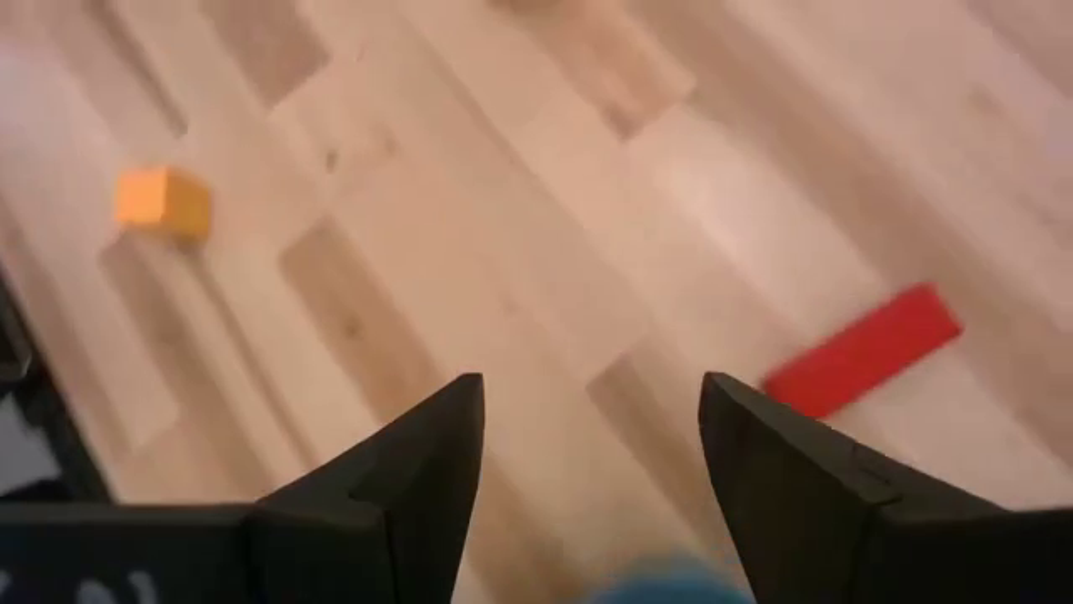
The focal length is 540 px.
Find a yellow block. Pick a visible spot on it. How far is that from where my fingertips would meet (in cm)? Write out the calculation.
Where the fingertips would meet: pixel (598, 398), depth: about 10.9 cm
Yellow block: pixel (161, 198), depth: about 27.1 cm
Ahead = object depth - fingertip depth = 27.1 - 10.9 = 16.2 cm
Right of the fingertips: about -20.4 cm
Down from the fingertips: about -7.3 cm
Total distance = sqrt(ahead^2 + right^2 + down^2) = sqrt(16.2^2 + (-20.4)^2 + (-7.3)^2) = 27.1 cm
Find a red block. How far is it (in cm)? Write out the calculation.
Pixel: (911, 326)
Edges: (845, 331), (877, 384)
Span in pixels = sqrt((877 - 845)^2 + (384 - 331)^2) = 62 px
True span: about 2.4 cm
Distance = focal length * true span / span in pixels = 540 * 2.4 / 62 = 20.9 cm
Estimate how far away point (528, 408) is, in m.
0.26
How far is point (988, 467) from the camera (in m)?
0.22
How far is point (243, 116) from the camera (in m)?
0.31
